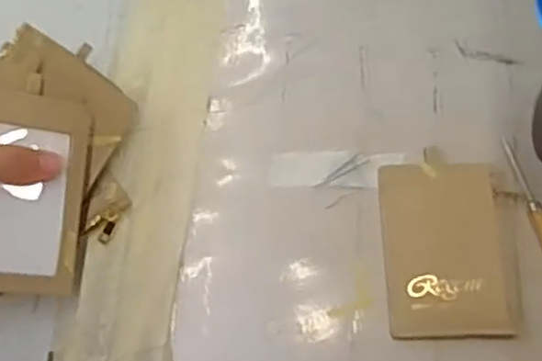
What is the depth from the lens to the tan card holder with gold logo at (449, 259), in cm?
45.5
